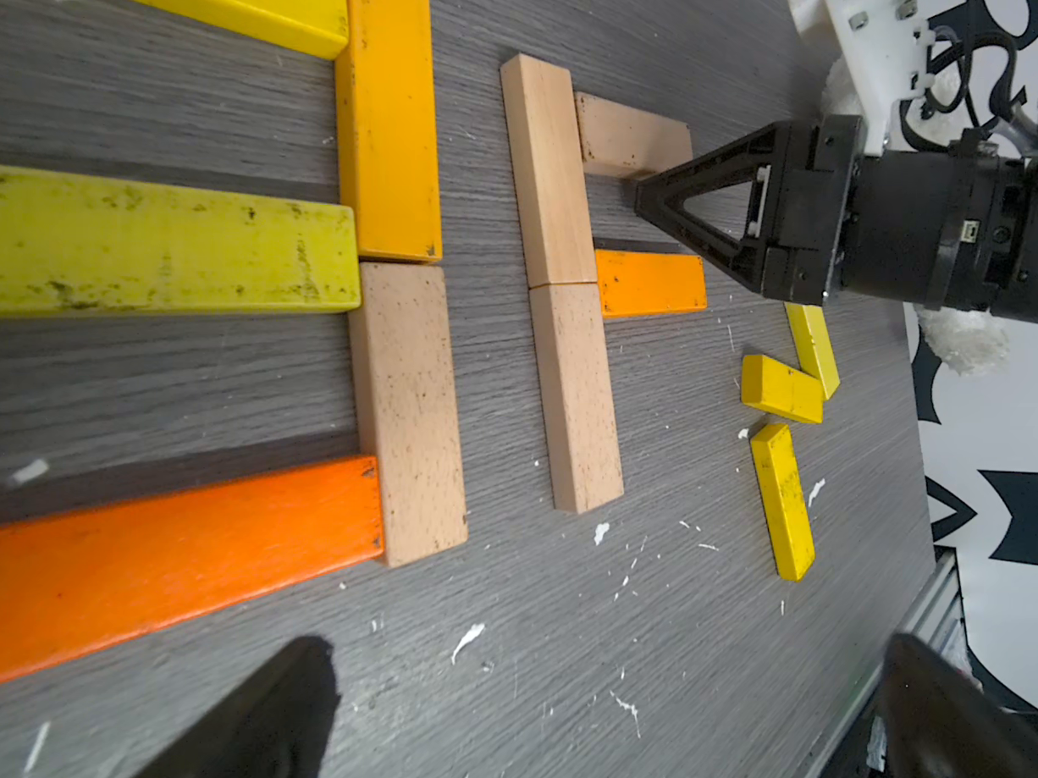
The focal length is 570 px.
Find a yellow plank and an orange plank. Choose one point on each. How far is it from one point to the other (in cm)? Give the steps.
Yellow plank: pixel (21, 240), depth ≈ 12.2 cm
Orange plank: pixel (49, 589), depth ≈ 12.0 cm
Offset in the image plane ≈ 7.0 cm
Depth offset = 12.2 - 12.0 = 0.2 cm
Straight-line distance = √(offset in the image plane² + depth offset²) = √(7.0² + 0.2²) = 7.0 cm
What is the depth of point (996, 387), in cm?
64.4
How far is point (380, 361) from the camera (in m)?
0.177
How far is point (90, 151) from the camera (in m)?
0.142
